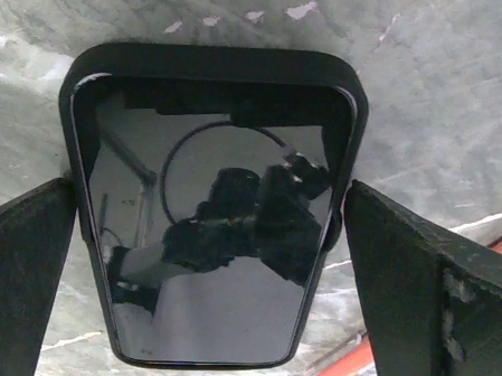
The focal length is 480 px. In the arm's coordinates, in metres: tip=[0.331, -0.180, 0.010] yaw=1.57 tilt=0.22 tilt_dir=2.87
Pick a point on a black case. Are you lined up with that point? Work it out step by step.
Black case: pixel (153, 60)
Spot straight below the gripper: (207, 187)
Gap right in the picture ≈ -0.011 m
Gap up in the picture ≈ 0.049 m
Picture right, in the arm's axes = (cos(yaw), sin(yaw)) = (cos(1.57), sin(1.57)) = (0.001, 1.000)
Picture up, in the arm's axes = (-sin(yaw), cos(yaw)) = (-1.000, 0.001)
Move = gap right * picture right + gap up * picture up = -0.011 * (0.001, 1.000) + 0.049 * (-1.000, 0.001) = (-0.049, -0.011) m
Goal = tip + move = (0.331, -0.180) + (-0.049, -0.011) = (0.282, -0.191) m
Length of the move = sqrt((-0.049)^2 + (-0.011)^2) = 0.050 m
Lined up (within 0.02 m)? 0.050 >= 0.02, so no
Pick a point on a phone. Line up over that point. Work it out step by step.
Phone: pixel (212, 132)
Spot straight below the gripper: (207, 187)
Gap right in the picture ≈ 0.002 m
Gap up in the picture ≈ 0.031 m
Picture right, in the arm's axes = (cos(yaw), sin(yaw)) = (cos(1.57), sin(1.57)) = (0.001, 1.000)
Picture up, in the arm's axes = (-sin(yaw), cos(yaw)) = (-1.000, 0.001)
Move = gap right * picture right + gap up * picture up = 0.002 * (0.001, 1.000) + 0.031 * (-1.000, 0.001) = (-0.031, 0.002) m
Goal = tip + move = (0.331, -0.180) + (-0.031, 0.002) = (0.300, -0.178) m
Length of the move = sqrt((-0.031)^2 + 0.002^2) = 0.031 m
Lined up already (within 0.02 m)? 0.031 >= 0.02, so no
